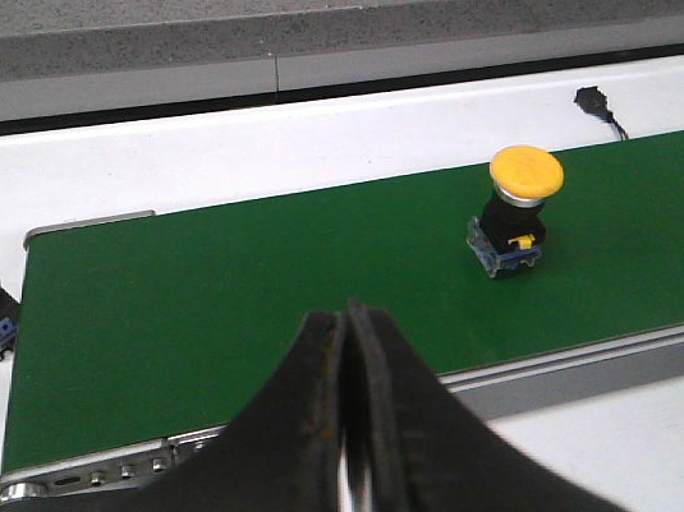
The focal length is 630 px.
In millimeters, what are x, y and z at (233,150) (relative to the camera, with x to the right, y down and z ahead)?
(-95, -92, 541)

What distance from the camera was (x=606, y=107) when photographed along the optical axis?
0.57 m

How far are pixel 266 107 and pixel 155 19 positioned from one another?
127mm

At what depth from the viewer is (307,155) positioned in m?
0.54

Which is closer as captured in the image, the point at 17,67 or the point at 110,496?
the point at 110,496

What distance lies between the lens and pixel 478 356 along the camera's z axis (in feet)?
1.12

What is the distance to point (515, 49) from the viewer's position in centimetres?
59.6

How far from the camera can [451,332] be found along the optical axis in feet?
1.15

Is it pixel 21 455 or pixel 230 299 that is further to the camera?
pixel 230 299

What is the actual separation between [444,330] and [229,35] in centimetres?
31.7

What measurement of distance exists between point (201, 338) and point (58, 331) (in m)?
0.08

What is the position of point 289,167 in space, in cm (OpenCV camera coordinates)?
(-4.5, -7.5, 52.9)

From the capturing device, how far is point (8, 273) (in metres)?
0.45

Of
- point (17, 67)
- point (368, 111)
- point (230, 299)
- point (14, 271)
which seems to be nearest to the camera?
point (230, 299)

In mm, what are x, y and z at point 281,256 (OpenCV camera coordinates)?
(-37, 0, 382)

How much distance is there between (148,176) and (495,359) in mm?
324

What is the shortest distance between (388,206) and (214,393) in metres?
0.16

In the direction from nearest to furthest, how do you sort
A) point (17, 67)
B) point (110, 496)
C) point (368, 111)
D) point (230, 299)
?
1. point (110, 496)
2. point (230, 299)
3. point (17, 67)
4. point (368, 111)

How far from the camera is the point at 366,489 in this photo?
0.09 metres

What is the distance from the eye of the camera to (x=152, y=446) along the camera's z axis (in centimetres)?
30.9

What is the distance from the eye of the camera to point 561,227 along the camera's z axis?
396 millimetres

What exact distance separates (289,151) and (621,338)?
1.014 ft
